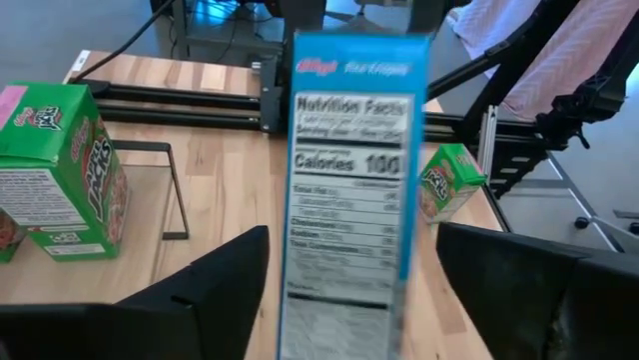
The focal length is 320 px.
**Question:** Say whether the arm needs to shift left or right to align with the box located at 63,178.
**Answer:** That's left.

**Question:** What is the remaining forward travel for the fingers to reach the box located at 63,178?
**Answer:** Approximately 0.072m.

